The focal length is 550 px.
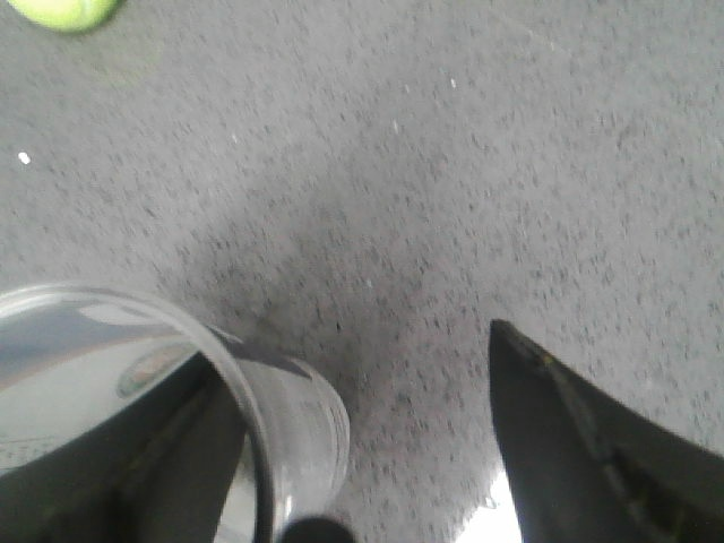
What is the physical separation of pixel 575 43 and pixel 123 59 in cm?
27.7

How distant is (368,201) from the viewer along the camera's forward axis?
0.316 metres

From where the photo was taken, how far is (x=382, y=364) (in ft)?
0.960

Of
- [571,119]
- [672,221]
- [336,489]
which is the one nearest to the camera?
[336,489]

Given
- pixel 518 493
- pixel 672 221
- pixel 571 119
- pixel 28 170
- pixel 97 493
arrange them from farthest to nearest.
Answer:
pixel 28 170 → pixel 571 119 → pixel 672 221 → pixel 518 493 → pixel 97 493

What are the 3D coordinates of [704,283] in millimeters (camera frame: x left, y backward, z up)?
(-174, -286, -19)

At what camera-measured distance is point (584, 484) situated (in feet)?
0.258

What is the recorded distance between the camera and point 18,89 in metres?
0.358

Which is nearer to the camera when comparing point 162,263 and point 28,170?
point 162,263

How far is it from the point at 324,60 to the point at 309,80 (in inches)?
0.63

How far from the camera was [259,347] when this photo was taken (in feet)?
0.989

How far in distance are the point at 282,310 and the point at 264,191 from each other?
0.071 metres

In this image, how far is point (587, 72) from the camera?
321 millimetres

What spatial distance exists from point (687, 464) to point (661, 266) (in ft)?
0.821

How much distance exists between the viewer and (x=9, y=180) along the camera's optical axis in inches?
13.50

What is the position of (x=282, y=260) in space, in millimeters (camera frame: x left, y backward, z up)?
(46, -313, -8)

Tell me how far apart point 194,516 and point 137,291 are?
9.78 inches

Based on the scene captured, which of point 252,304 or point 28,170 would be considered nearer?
point 252,304

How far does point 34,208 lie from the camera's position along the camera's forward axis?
0.337 meters

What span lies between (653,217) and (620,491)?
262mm

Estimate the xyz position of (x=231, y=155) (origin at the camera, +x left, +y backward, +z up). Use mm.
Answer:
(79, -332, 54)

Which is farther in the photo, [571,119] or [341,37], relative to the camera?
[341,37]

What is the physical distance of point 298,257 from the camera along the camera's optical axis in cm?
31.2
